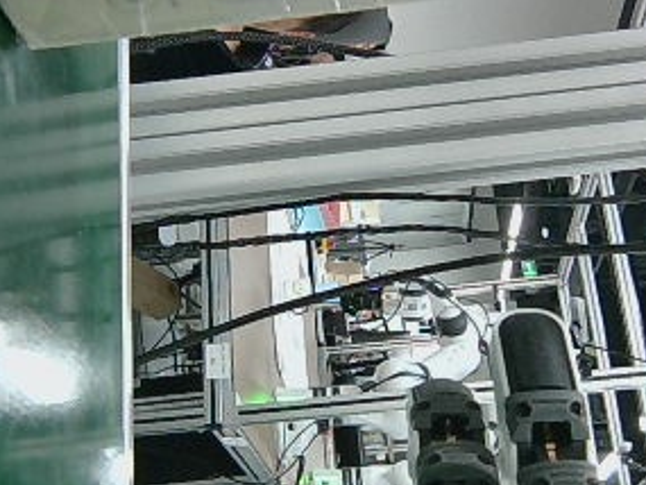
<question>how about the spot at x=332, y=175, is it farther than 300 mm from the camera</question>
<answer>Yes.</answer>
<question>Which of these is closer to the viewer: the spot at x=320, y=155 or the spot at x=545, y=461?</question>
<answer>spot at x=545, y=461</answer>
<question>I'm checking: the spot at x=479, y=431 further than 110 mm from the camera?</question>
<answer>Yes.</answer>
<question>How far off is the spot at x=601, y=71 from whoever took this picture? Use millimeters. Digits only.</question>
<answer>494</answer>
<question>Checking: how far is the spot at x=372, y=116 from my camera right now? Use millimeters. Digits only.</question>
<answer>494</answer>
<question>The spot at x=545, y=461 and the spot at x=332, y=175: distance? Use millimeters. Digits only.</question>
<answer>300</answer>
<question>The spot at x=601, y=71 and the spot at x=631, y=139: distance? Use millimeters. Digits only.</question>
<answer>35</answer>
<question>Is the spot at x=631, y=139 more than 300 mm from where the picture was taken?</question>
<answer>Yes.</answer>
